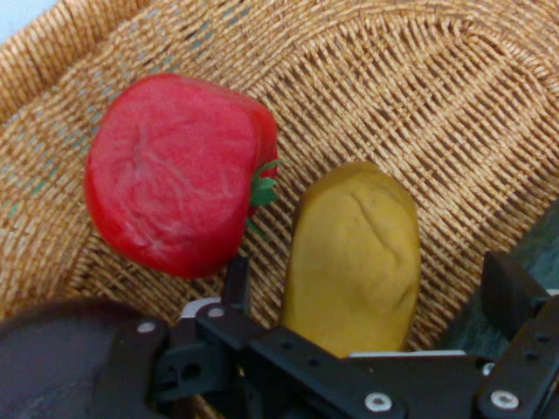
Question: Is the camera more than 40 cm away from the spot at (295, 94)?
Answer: Nope.

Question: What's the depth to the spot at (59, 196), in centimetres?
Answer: 23.8

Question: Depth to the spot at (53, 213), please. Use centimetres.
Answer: 23.6

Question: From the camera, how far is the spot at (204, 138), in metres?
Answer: 0.184

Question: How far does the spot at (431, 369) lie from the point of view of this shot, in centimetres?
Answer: 11.4

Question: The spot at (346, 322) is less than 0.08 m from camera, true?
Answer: Nope.

